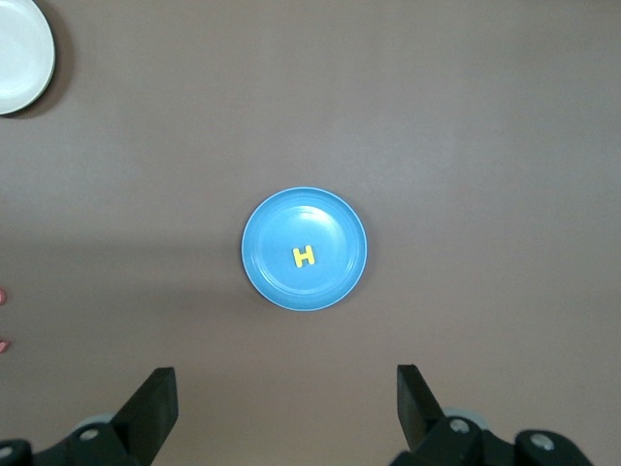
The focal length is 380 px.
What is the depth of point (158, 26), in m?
0.583
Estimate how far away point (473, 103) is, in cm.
59.5
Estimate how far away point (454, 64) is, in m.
0.590
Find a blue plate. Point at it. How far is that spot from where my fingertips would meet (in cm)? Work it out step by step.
Where the fingertips would meet: pixel (287, 371), depth ≈ 16.4 cm
Blue plate: pixel (305, 238), depth ≈ 60.8 cm
Ahead = object depth - fingertip depth = 60.8 - 16.4 = 44.4 cm
Right of the fingertips ≈ -0.1 cm
Down from the fingertips ≈ -5.4 cm
Total distance = √(ahead² + right² + down²) = √(44.4² + (-0.1)² + (-5.4)²) = 44.7 cm
